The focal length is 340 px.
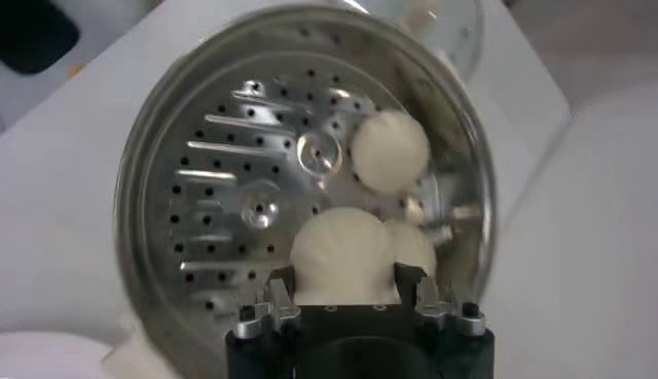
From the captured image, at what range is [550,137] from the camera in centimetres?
65.2

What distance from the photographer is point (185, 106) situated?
0.269 m

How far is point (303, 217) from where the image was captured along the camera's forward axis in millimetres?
310

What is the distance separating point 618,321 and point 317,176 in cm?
39.4

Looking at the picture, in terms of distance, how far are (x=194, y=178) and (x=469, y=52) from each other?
1.711 ft

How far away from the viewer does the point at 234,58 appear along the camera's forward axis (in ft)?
0.891

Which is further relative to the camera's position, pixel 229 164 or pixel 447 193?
pixel 447 193

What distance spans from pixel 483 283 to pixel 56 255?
432 millimetres

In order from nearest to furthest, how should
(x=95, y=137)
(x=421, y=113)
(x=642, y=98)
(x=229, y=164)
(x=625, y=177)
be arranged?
(x=229, y=164) < (x=421, y=113) < (x=95, y=137) < (x=625, y=177) < (x=642, y=98)

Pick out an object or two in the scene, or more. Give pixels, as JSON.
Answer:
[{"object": "held baozi", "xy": [342, 255]}]

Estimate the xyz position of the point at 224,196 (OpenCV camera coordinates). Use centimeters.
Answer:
(-8.9, 0.0, 28.3)

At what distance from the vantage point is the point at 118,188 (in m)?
0.195

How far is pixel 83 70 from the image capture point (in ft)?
1.219

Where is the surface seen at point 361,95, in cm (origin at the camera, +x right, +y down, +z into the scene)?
(2.9, -9.9, 33.6)

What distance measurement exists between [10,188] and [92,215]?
0.076 meters

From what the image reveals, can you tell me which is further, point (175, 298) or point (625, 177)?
point (625, 177)

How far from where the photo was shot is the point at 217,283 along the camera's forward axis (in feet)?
0.919

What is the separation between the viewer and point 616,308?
402mm
